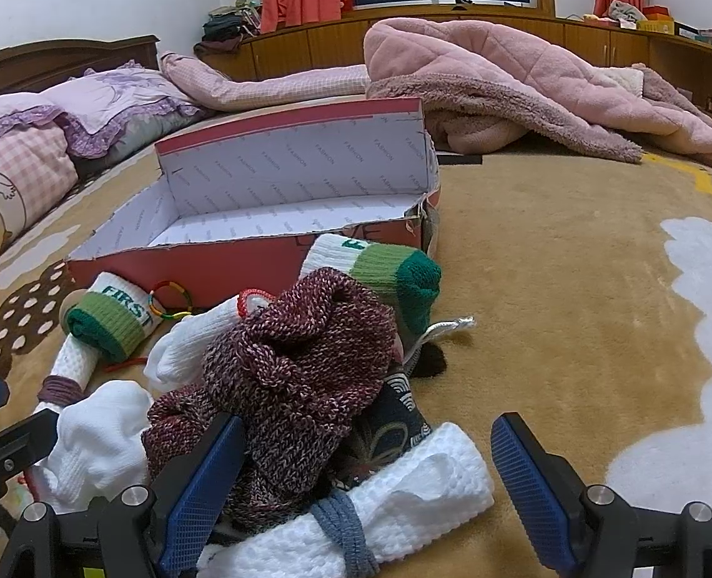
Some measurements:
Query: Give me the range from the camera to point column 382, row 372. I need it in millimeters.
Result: Maybe 124 millimeters.
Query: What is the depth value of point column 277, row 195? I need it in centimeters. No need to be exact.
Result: Depth: 37 centimeters.
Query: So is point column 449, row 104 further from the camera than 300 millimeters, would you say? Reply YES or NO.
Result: YES
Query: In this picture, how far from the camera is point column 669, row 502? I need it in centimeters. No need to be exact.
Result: The camera is 9 centimeters from point column 669, row 502.
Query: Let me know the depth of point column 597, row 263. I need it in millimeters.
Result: Looks like 218 millimeters.
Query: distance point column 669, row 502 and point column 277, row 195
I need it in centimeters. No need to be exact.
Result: It comes to 38 centimeters.
